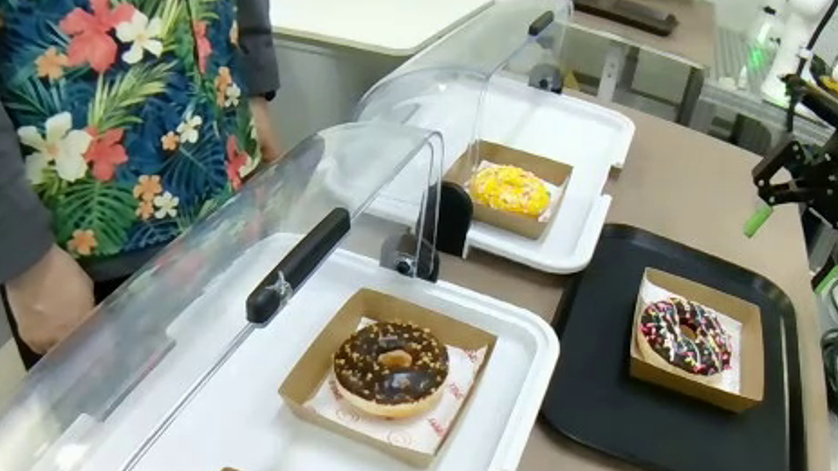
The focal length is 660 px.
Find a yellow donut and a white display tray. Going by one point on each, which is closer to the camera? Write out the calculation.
Yellow donut: at (508, 188), depth ≈ 72.6 cm
White display tray: at (577, 132), depth ≈ 92.1 cm
Compare the depths: 72.6 < 92.1
Closer: yellow donut
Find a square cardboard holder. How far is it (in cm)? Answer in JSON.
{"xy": [652, 369], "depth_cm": 54.4}
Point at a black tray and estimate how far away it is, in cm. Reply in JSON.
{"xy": [744, 457], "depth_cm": 51.1}
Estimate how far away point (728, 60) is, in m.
1.617
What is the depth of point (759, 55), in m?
1.639
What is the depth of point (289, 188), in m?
0.421
